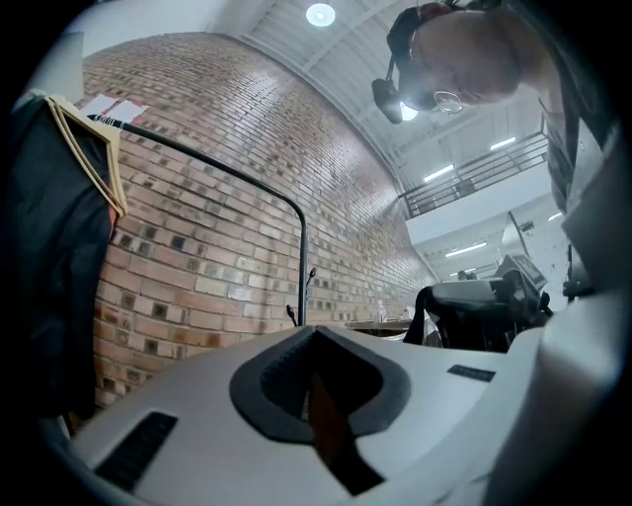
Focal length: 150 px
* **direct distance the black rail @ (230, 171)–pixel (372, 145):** 5052mm
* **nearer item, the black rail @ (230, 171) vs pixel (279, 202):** the black rail @ (230, 171)
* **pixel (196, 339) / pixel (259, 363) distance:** 556mm
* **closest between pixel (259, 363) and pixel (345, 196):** pixel (259, 363)
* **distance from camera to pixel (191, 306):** 403mm
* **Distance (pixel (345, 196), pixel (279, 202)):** 810mm
